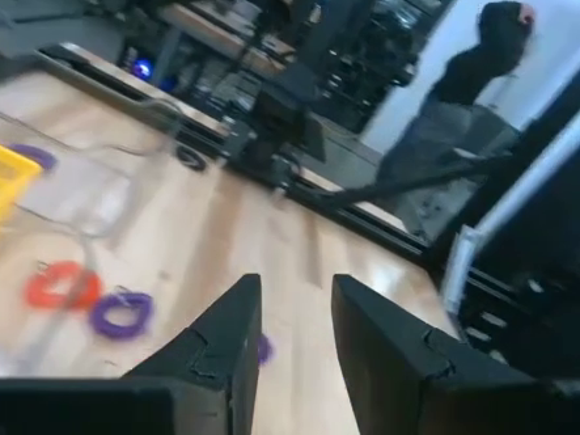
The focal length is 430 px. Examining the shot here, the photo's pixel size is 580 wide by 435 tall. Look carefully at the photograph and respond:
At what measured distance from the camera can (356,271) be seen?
0.638 m

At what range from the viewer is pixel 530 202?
312.0 cm

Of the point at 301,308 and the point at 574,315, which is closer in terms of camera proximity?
the point at 301,308

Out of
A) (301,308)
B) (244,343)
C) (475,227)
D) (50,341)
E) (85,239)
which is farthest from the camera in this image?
(475,227)

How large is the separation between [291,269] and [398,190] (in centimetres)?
27.2

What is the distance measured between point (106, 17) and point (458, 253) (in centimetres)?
411.8

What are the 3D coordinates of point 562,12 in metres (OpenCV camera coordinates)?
(2.392, -1.806, 3.893)

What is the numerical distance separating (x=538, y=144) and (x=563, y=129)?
3.8 centimetres

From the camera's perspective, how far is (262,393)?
0.354 m

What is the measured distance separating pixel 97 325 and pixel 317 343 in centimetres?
22.7

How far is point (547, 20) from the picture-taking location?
154.86 inches

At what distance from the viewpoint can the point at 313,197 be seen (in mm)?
728

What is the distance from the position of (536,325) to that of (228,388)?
93.0 cm

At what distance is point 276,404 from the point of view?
35.3 centimetres

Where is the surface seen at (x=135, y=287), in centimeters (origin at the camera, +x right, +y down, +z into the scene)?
(-13.9, 6.3, 37.1)

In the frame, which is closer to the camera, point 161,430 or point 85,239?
point 161,430

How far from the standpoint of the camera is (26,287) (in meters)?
0.309

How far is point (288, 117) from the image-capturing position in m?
0.639

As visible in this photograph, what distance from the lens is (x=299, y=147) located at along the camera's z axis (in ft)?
2.218

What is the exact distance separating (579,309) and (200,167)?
730 millimetres

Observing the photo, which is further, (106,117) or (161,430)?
(106,117)

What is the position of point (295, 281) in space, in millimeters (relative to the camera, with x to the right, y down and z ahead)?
(5, 78, 526)

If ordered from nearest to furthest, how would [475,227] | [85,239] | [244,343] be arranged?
[244,343], [85,239], [475,227]
